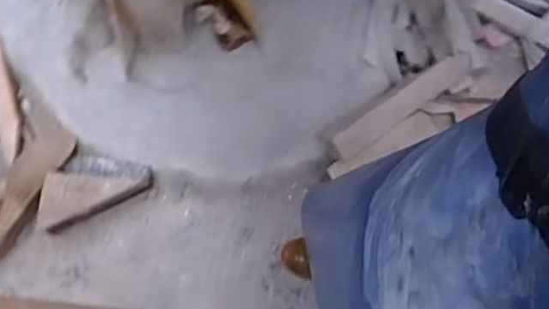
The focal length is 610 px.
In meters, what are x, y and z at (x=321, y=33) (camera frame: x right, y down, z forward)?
(0.106, -0.270, 1.373)

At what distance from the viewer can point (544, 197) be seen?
27.0 centimetres

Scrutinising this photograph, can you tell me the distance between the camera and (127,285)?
4.513 feet

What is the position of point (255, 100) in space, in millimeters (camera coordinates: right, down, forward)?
(-43, -121, 1375)

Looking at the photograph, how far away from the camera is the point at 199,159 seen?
1433 millimetres

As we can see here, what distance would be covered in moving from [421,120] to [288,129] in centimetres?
30.1

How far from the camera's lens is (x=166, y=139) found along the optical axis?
1.42 m

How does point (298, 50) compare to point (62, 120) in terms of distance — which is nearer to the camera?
point (298, 50)

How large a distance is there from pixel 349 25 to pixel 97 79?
1.952ft

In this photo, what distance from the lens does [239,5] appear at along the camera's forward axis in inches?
50.95

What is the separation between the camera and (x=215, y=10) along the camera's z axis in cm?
126.5

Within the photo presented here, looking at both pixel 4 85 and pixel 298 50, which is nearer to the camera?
pixel 298 50

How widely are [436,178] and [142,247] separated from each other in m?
1.12

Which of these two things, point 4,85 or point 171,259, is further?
point 4,85

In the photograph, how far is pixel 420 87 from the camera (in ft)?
4.52

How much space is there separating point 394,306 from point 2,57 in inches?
57.52

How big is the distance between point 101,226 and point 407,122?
29.56 inches

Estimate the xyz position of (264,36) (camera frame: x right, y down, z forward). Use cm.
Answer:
(-2.1, -25.5, 132.6)

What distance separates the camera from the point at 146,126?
1418 mm

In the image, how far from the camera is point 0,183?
1505 mm

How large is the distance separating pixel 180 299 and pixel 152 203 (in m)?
0.24
